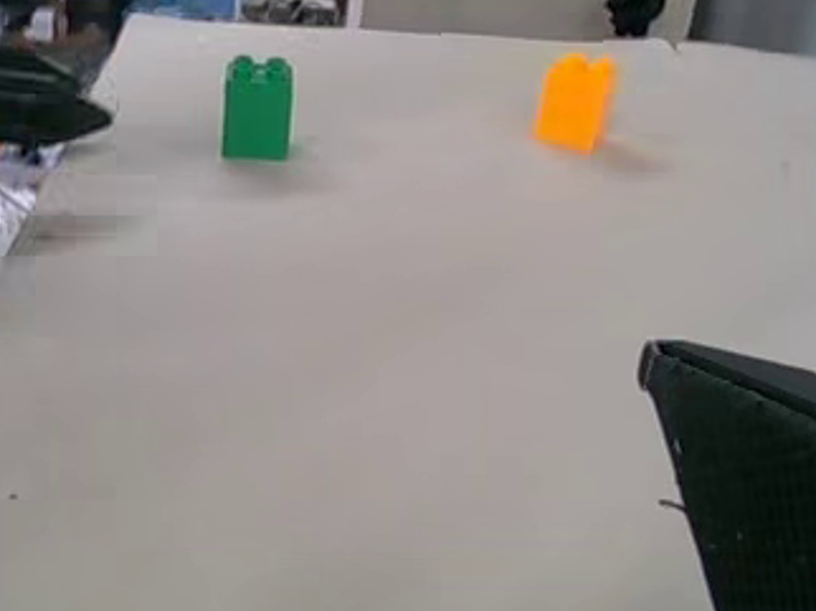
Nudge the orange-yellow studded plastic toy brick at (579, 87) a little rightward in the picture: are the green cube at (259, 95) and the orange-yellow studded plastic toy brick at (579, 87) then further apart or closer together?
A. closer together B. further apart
B. further apart
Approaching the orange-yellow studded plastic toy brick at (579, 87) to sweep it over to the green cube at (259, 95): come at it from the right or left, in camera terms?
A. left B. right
B. right
